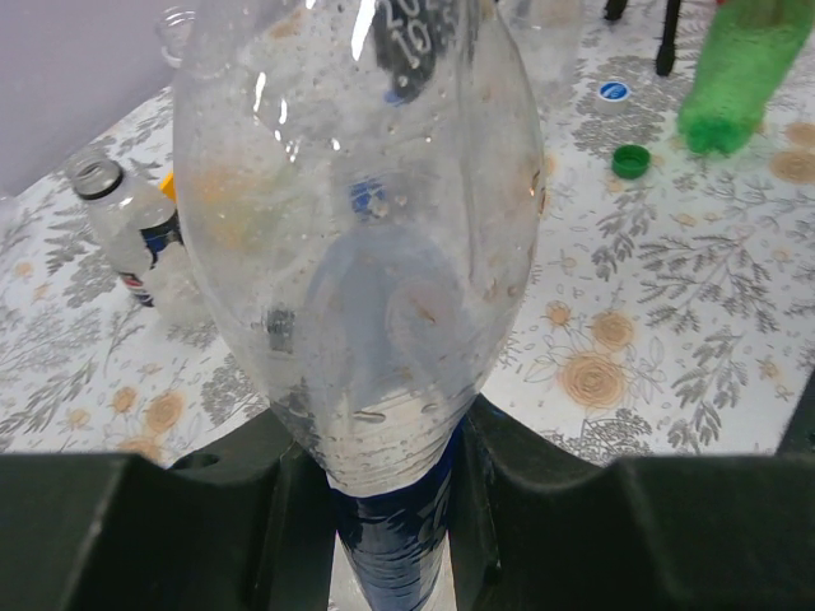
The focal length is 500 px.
To reach the horizontal middle of the picture, the green screw cap at (632, 158) must slide left.
In the camera's frame, moving the white cap at (613, 98) to where the green screw cap at (632, 158) is takes 2 mm right, 66 mm down and 33 mm back.
